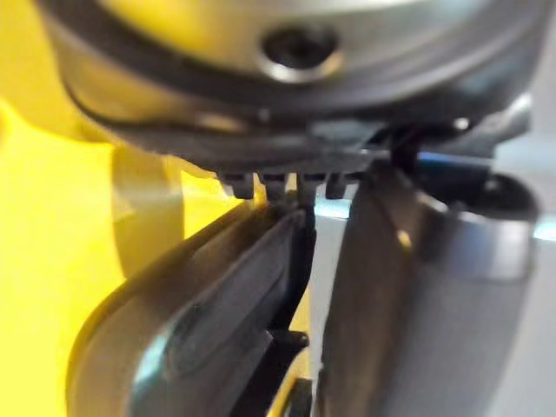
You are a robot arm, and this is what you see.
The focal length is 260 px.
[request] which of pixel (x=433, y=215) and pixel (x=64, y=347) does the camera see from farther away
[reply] Pixel (x=64, y=347)
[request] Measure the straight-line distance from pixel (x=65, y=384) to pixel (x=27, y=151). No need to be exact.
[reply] 75 millimeters
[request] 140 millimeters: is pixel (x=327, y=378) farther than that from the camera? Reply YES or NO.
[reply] NO
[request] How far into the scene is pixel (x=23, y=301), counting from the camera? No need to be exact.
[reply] 81 millimeters
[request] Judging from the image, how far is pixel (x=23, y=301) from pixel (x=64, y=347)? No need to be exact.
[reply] 19 millimeters
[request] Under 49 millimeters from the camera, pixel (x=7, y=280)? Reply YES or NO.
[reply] NO
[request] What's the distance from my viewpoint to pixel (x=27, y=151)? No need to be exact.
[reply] 81 millimeters
